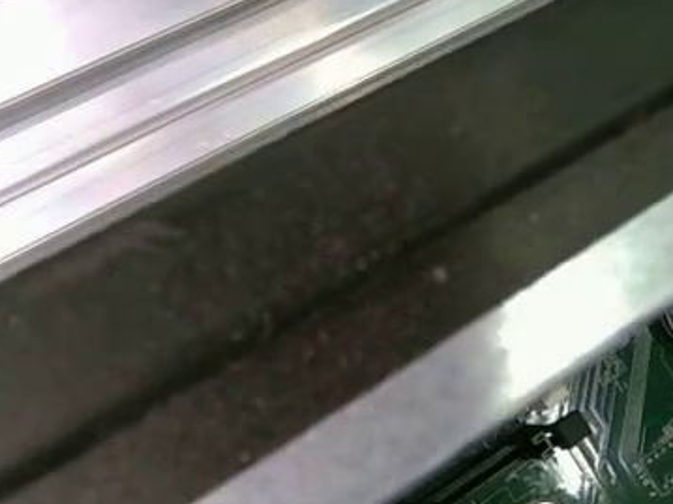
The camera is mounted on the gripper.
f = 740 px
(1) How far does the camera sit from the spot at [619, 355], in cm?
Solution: 20 cm
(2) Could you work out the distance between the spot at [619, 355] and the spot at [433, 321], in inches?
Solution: 7 in
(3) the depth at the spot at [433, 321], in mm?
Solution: 38 mm
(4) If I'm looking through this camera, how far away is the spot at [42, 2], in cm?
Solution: 22 cm
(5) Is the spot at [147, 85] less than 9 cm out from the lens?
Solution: No
